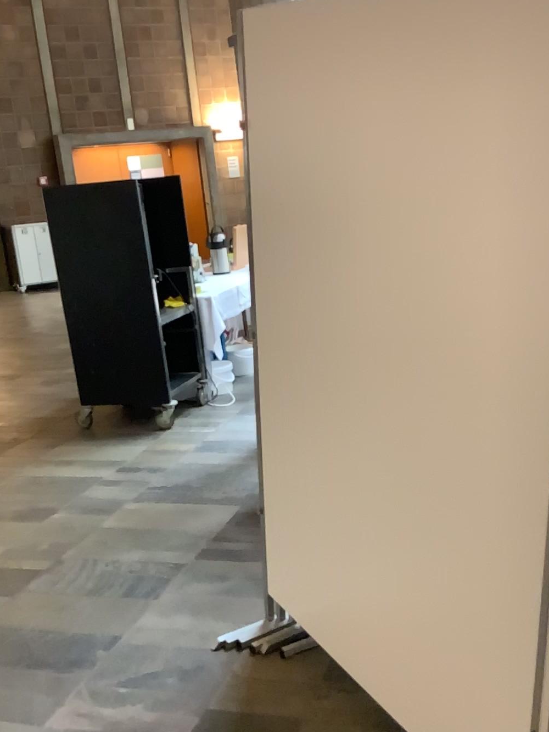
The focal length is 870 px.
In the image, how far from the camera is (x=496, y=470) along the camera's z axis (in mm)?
1776

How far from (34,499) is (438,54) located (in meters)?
3.41

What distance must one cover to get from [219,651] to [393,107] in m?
1.81

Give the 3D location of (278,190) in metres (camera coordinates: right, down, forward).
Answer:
(0.01, -0.46, 2.33)

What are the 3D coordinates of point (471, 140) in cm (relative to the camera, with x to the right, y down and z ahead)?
(37, -43, 167)

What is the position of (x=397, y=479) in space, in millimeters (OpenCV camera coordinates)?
(297, 273, 2093)

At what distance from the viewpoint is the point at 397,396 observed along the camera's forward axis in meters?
2.03

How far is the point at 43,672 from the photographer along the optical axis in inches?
112

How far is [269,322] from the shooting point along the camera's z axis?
8.35 feet

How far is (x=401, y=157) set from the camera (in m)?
1.87

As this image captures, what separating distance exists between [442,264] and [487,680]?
93cm

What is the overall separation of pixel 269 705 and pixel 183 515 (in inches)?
63.4

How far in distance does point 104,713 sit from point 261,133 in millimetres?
1725

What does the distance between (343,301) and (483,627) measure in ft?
2.75

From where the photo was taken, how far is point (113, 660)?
2.86 meters

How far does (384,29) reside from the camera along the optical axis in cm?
184

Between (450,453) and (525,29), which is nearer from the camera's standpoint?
(525,29)

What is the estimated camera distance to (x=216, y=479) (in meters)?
4.49

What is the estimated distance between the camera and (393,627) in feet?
7.33
